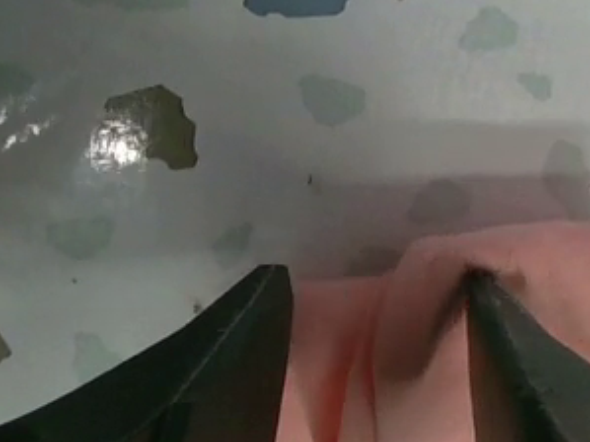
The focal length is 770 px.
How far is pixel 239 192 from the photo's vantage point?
0.525 feet

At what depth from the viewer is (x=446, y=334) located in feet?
0.53

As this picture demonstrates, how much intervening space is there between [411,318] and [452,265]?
0.01 meters

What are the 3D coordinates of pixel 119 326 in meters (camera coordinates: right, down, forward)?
(-0.036, 0.022, 0.172)

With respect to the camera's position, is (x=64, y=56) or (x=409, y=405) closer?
(x=64, y=56)

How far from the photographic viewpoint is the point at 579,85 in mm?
153

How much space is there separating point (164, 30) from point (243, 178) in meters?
0.03

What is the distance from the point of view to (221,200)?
0.16 metres

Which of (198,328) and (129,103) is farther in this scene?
(129,103)

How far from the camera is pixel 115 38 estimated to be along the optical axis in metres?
0.15

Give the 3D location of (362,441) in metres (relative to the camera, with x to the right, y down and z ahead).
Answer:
(0.015, 0.048, 0.173)

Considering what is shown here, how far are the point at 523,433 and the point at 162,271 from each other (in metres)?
0.11

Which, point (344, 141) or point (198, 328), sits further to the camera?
point (344, 141)

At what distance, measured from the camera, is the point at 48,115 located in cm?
15.1

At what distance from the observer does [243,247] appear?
0.544 ft

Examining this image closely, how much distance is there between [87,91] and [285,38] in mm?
38

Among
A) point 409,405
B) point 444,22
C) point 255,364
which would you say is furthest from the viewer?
point 409,405

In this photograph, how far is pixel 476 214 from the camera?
16.5cm

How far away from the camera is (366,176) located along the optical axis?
16.0 centimetres

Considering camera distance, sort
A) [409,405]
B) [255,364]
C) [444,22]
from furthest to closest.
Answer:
[409,405]
[444,22]
[255,364]

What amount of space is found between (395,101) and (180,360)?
0.07 m

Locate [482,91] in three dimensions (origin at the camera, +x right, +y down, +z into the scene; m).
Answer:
(0.038, -0.026, 0.153)

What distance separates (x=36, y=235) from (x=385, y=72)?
0.250 feet
